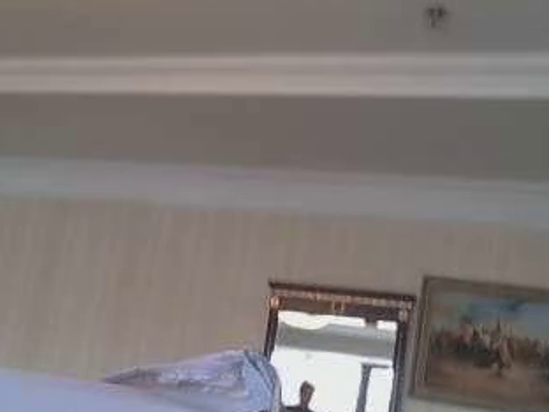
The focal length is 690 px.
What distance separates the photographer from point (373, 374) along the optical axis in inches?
133.52

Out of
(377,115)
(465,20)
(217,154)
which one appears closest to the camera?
(465,20)

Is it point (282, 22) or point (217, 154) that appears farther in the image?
point (217, 154)

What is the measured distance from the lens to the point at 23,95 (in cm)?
329.7

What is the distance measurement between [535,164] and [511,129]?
1.357 feet

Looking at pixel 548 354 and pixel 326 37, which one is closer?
pixel 326 37

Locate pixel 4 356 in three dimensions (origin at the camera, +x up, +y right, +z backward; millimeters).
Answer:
(-877, -1581, -3882)

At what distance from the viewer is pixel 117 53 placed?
3.039 metres

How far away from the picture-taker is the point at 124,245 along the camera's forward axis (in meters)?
3.982

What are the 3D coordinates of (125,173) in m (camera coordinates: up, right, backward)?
(0.192, -0.895, -4.125)

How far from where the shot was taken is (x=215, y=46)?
9.424 feet

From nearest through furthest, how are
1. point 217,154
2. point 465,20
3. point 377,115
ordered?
1. point 465,20
2. point 377,115
3. point 217,154

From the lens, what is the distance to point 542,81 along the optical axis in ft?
8.656

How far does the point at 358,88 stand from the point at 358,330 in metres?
1.280

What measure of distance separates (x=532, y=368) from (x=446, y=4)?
1804mm

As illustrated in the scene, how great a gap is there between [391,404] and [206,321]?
42.41 inches

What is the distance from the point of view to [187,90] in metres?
3.016

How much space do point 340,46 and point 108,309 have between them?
2053 millimetres

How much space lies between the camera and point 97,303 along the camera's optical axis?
3.913 metres

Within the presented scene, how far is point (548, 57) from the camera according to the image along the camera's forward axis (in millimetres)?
2619

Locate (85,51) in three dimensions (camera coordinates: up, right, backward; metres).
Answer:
(0.674, -0.835, -3.058)

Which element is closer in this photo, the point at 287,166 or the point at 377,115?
the point at 377,115

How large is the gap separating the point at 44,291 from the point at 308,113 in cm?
200.8
